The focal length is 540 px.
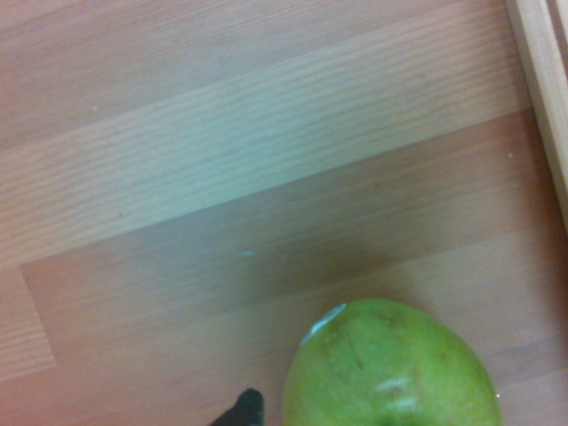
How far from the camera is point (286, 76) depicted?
0.608 ft

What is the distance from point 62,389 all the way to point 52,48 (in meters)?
0.12

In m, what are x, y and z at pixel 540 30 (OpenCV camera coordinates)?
(0.081, -0.056, 0.174)

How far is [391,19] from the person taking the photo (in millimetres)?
183

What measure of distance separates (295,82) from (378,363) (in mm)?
97

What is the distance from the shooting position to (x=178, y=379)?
193 mm

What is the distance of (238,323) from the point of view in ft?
0.63

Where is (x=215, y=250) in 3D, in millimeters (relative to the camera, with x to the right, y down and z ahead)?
(-25, 15, 190)

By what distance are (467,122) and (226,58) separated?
8.5 cm

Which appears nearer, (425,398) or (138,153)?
(425,398)

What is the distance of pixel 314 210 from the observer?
7.38 inches

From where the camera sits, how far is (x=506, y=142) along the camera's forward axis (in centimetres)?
18.4

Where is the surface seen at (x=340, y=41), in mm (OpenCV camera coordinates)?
(19, -57, 184)

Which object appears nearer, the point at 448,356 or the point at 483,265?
the point at 448,356

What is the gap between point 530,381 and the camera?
0.19 m

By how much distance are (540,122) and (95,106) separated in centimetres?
15.1

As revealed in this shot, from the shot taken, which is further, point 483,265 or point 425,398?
point 483,265

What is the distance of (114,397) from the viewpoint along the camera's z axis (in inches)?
7.67

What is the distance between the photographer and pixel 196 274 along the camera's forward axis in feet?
0.62

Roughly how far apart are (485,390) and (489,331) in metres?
0.05

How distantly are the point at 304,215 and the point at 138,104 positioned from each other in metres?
0.07
